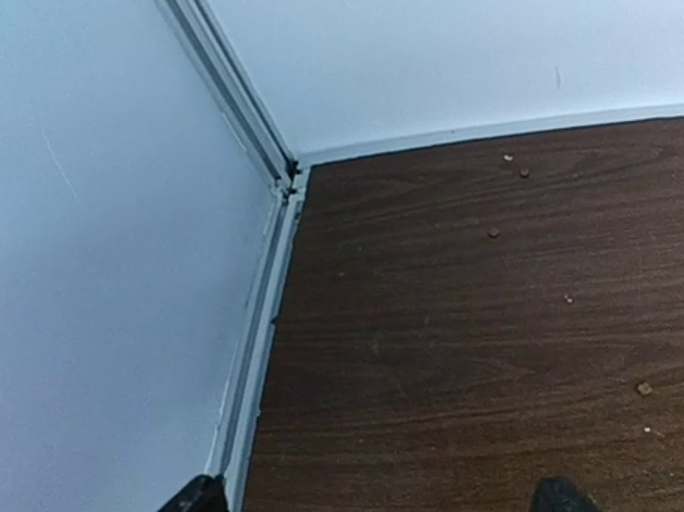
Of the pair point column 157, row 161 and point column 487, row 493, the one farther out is point column 157, row 161.
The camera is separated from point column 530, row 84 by 17.2 inches.
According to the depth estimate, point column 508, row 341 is 13.3 inches from the camera.
